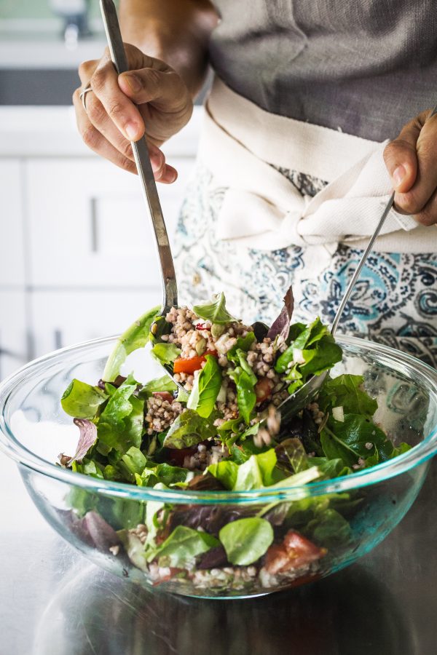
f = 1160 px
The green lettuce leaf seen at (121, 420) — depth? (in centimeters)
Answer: About 78.0 centimeters.
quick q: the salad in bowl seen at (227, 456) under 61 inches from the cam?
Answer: Yep
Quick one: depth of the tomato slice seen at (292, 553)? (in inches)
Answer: The camera is 26.2 inches from the tomato slice seen at (292, 553).
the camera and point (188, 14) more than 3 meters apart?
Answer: Nope
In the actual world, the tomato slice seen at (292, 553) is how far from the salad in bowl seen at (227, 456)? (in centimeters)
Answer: About 9.5 centimeters, straight-line.
